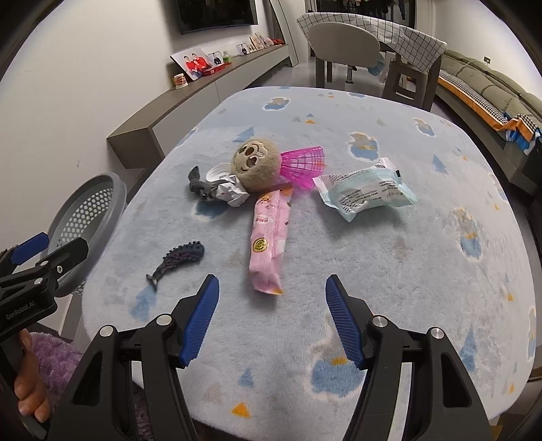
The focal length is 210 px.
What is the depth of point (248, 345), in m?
0.159
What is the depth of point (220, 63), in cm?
110.0
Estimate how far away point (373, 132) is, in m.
0.324
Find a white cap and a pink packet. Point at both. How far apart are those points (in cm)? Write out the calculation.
White cap: at (219, 172), depth ≈ 28.2 cm
Pink packet: at (271, 210), depth ≈ 21.2 cm
Offset in the image plane ≈ 9.8 cm
Depth offset = 28.2 − 21.2 = 7.0 cm
Total distance = √(offset in the image plane² + depth offset²) = √(9.8² + 7.0²) = 12.0 cm
